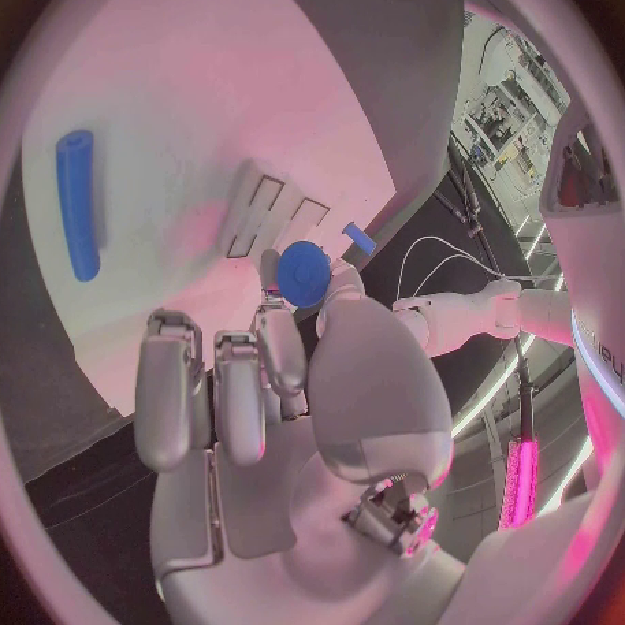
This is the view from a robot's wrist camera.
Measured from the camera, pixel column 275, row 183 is 98 mm away.
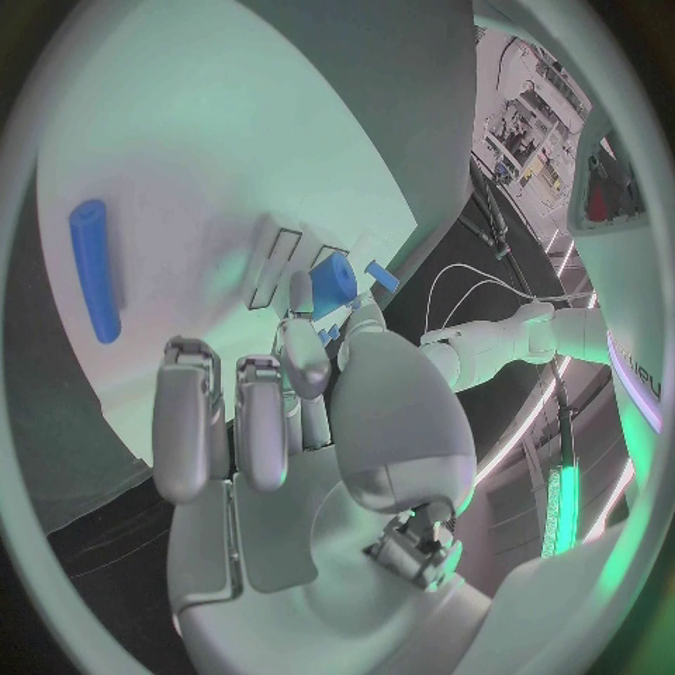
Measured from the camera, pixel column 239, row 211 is 83 mm away.
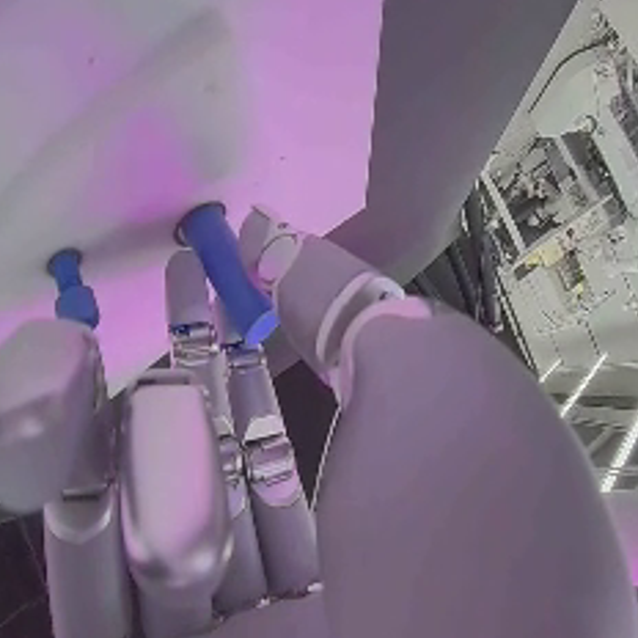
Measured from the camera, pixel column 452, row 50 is 145 mm away.
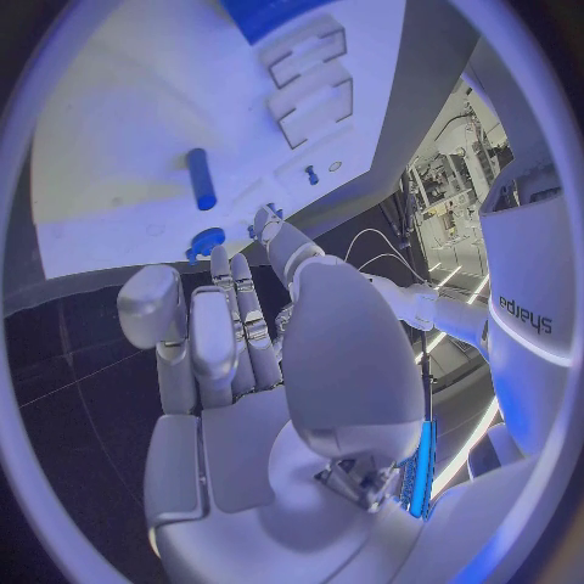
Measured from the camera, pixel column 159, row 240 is 185 mm away.
